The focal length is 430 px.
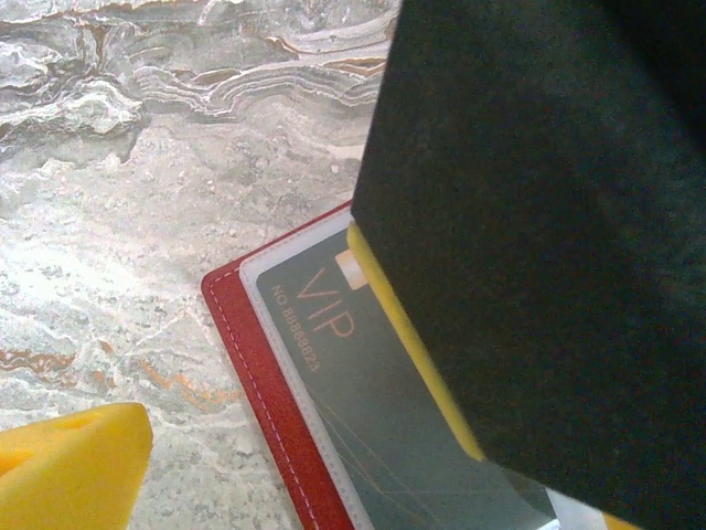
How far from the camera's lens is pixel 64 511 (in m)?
0.069

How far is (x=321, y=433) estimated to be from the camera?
4.23 inches

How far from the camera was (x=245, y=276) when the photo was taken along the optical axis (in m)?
0.122

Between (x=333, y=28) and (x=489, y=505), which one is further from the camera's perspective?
(x=333, y=28)

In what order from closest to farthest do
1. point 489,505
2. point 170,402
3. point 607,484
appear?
1. point 607,484
2. point 489,505
3. point 170,402

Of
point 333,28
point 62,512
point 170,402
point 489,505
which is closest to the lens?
point 62,512

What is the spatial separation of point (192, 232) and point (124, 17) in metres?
0.095

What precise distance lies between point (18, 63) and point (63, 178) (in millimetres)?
56

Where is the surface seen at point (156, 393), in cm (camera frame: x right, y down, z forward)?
(-5.9, 3.7, 12.5)

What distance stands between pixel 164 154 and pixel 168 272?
0.042 meters

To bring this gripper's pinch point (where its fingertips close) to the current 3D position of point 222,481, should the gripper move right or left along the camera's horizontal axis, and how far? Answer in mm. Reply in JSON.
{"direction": "left", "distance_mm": 38}

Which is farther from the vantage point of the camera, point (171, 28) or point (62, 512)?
point (171, 28)

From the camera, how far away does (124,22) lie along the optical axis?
0.162 metres

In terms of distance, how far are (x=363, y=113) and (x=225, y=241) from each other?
6.0 cm

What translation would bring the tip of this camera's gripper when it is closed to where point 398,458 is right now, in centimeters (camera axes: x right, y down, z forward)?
(0.8, 1.1, 1.0)

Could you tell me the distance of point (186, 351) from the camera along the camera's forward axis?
0.127 metres

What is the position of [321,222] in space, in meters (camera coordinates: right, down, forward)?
(-0.011, -0.012, 0.124)

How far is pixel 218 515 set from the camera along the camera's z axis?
11.5 centimetres

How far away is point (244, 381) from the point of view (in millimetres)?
120

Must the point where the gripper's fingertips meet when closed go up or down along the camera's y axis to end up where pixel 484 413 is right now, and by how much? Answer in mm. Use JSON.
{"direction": "up", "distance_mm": 18}

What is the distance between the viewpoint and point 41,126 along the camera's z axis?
15.4 cm

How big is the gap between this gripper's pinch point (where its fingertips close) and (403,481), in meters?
0.021

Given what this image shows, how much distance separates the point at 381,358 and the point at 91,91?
0.142 m

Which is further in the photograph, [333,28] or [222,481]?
[333,28]

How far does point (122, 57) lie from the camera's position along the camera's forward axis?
0.517 feet

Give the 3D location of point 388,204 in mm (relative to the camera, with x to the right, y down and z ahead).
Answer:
(4, -7, 51)

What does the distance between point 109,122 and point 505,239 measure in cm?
15.8
